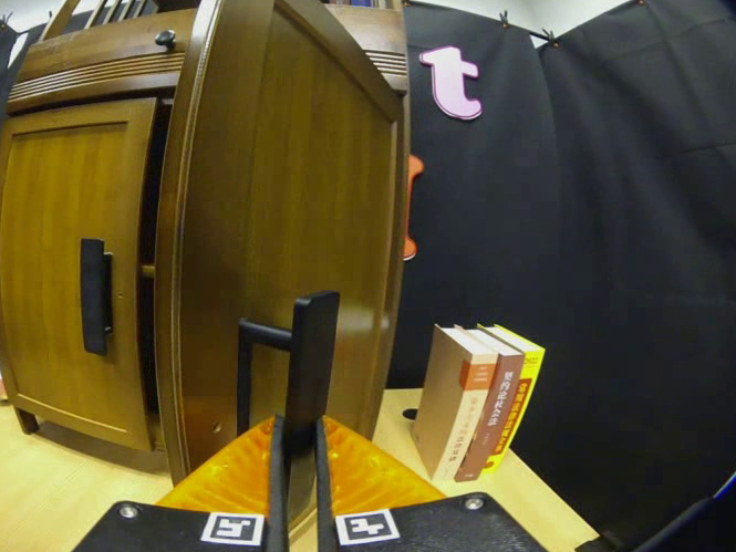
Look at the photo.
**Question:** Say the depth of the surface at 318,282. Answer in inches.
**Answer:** 7.9 inches.

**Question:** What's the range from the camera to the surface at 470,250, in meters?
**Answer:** 0.813 meters.

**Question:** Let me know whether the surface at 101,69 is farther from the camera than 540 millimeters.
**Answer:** No.

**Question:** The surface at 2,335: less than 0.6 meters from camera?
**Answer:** Yes.

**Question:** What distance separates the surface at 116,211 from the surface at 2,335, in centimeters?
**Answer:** 26.0 centimeters.

